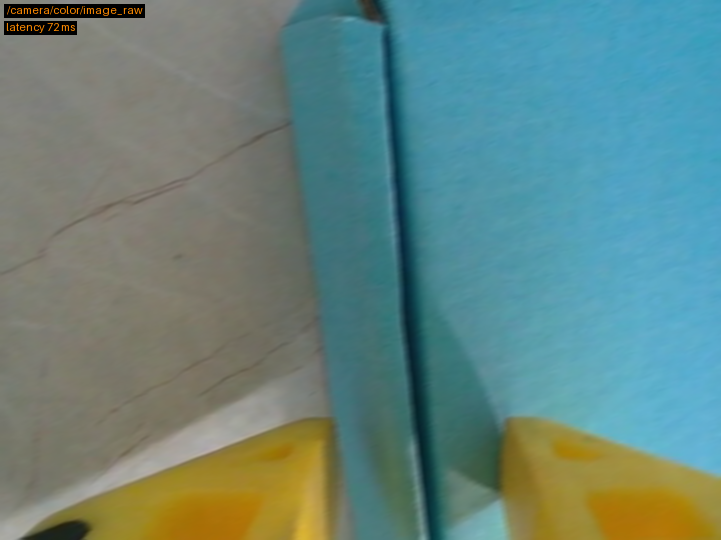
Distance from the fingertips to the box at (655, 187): 5.8 cm.
